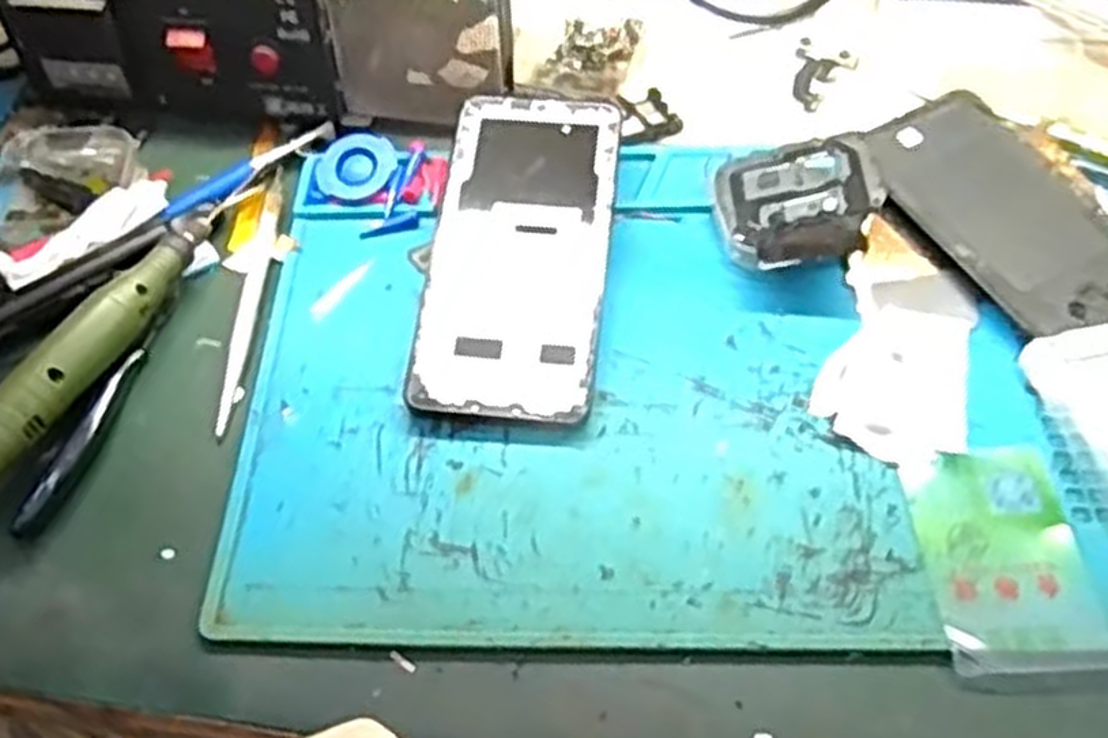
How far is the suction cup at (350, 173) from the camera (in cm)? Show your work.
Edges: (311, 167), (399, 166)
Actual size across the line of sight ≈ 4.1 cm
Size in pixels = √((399 - 311)² + (167 - 166)²) = 88 px
Focal length ≈ 1030 px
Distance = focal length × actual size / size in pixels = 1030 × 4.1 / 88 = 48.0 cm
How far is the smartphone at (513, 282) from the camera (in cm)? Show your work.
Edges: (536, 97), (493, 423)
Actual size across the line of sight ≈ 14.0 cm
Size in pixels = √((536 - 493)² + (423 - 97)²) = 329 px
Distance = focal length × actual size / size in pixels = 1030 × 14.0 / 329 = 43.8 cm
